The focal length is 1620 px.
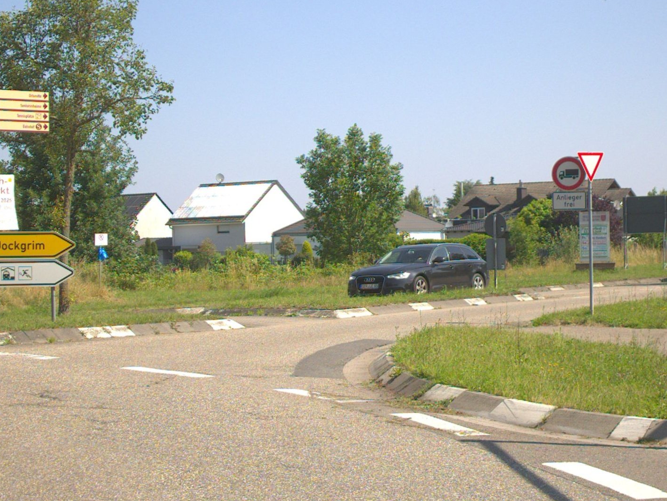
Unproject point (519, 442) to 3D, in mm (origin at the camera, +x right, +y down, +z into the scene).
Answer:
(1353, 1384, 11753)

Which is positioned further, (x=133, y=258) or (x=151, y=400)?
(x=133, y=258)

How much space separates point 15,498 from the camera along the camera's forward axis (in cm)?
925

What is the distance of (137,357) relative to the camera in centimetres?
1952

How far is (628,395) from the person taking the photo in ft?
45.7

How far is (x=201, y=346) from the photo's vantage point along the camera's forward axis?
70.6 feet

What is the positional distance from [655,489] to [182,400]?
6.08m

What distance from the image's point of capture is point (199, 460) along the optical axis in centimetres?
1083

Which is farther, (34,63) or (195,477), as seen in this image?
(34,63)

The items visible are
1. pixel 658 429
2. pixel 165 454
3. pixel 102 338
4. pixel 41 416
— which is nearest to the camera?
pixel 165 454

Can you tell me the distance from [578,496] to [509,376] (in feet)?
18.7

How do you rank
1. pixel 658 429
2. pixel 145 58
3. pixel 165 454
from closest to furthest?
1. pixel 165 454
2. pixel 658 429
3. pixel 145 58

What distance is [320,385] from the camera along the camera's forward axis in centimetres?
1657

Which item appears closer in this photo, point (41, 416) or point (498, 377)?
point (41, 416)

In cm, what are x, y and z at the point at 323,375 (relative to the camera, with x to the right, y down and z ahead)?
(-12, 137, 1793)

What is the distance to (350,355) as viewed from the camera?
21.0 metres

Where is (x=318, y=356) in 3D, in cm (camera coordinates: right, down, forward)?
(-19, 133, 2035)

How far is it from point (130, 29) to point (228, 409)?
1262 centimetres

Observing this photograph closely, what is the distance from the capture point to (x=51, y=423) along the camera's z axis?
12.8m

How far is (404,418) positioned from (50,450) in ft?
10.5

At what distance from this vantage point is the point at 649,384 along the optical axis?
1503 centimetres

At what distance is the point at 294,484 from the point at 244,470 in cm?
59

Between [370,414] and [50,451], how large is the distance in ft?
10.9
